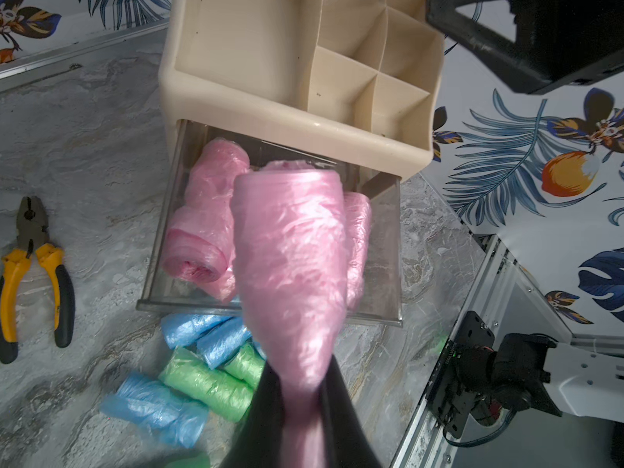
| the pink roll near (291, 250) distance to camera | 79 mm |
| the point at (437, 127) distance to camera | 577 mm |
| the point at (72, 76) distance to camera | 351 mm |
